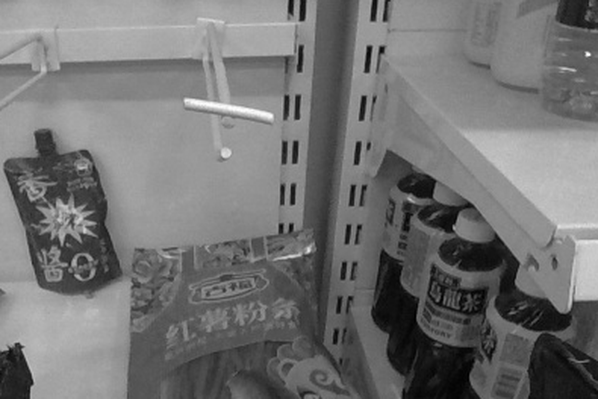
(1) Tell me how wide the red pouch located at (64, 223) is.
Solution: 3.6 inches.
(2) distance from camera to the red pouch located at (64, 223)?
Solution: 25.1 inches.
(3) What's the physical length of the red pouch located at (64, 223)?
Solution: 7.1 inches.
